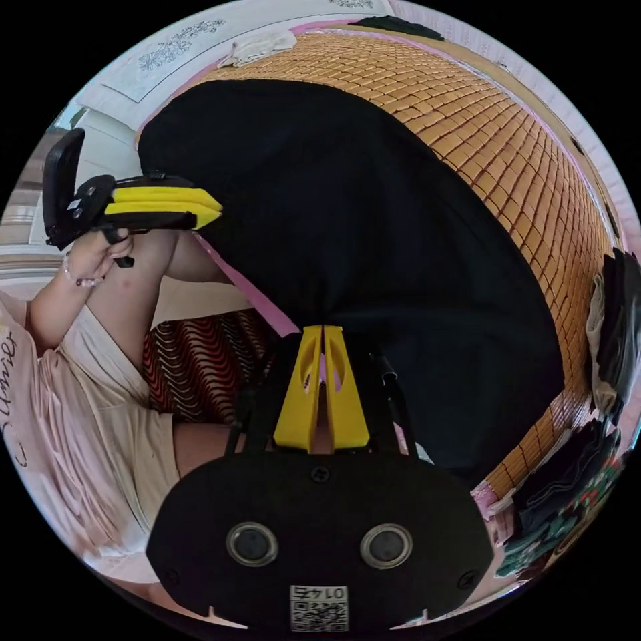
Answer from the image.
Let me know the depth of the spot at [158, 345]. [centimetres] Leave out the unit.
25.0

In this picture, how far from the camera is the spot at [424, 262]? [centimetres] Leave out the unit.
16.1

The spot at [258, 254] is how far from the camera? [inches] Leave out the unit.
7.5

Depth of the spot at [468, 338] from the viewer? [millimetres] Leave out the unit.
161

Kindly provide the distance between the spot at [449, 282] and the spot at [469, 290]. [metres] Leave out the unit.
0.026

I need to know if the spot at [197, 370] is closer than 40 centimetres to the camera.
yes

